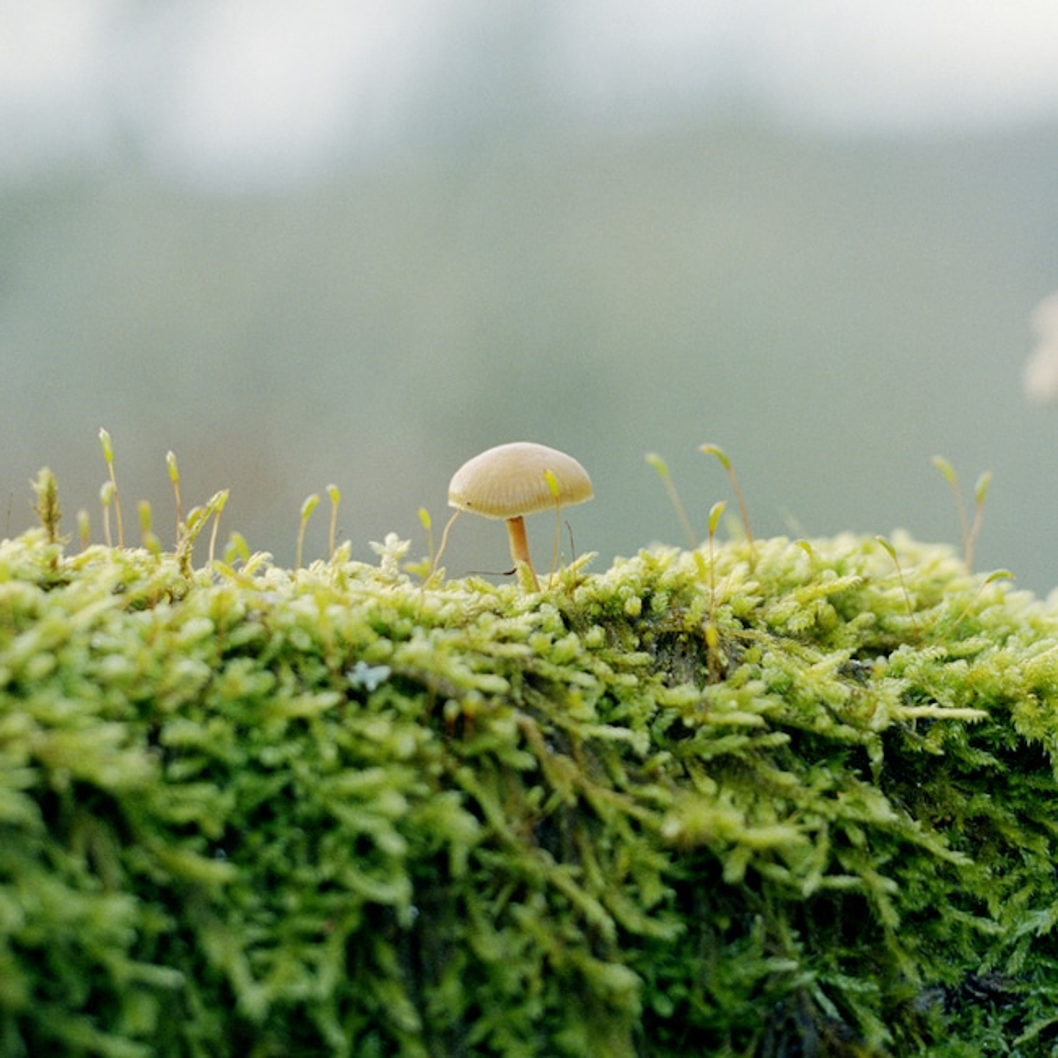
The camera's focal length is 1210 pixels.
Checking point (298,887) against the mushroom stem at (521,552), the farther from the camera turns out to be the mushroom stem at (521,552).
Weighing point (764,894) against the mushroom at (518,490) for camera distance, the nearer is point (764,894).
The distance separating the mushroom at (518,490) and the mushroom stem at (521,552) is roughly 1.2 centimeters.
